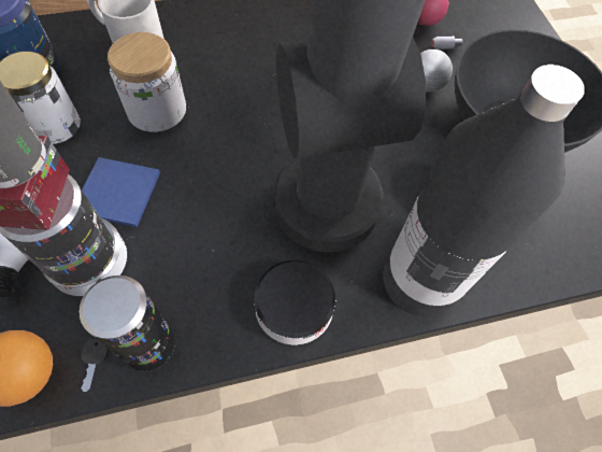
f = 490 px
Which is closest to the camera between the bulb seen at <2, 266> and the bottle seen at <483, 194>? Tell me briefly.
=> The bottle, it seems.
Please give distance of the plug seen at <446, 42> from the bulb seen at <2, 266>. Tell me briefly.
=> About 64.8cm.
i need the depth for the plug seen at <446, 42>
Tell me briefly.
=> The depth is 72.1cm.
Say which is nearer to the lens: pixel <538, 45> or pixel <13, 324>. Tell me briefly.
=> pixel <13, 324>
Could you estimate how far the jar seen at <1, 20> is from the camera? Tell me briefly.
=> 56.8cm or so.
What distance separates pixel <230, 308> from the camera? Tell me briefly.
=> The camera is 53.6cm from pixel <230, 308>.
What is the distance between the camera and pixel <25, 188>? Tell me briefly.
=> Roughly 37.1cm from the viewpoint.
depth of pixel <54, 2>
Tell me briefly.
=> 102.3cm, roughly.
